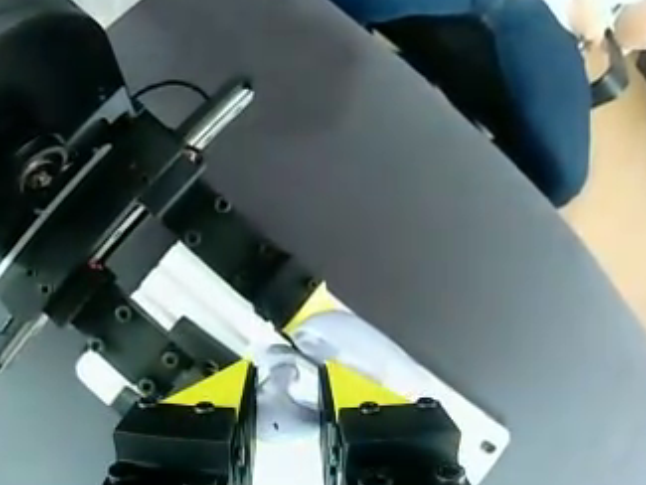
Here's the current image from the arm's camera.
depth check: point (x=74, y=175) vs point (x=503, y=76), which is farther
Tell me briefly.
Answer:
I'd go with point (x=503, y=76).
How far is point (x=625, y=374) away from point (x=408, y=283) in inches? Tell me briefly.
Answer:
They're about 10.9 inches apart.
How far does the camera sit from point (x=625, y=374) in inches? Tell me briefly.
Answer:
13.3 inches, roughly.
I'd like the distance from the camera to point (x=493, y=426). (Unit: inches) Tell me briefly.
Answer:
That's 11.6 inches.
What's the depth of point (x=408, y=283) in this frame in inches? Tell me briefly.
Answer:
Approximately 11.9 inches.
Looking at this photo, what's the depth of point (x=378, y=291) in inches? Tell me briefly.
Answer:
Maybe 11.7 inches.
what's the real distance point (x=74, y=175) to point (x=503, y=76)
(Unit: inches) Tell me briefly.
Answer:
Around 29.3 inches.
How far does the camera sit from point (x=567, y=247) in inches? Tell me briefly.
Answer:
13.2 inches from the camera.
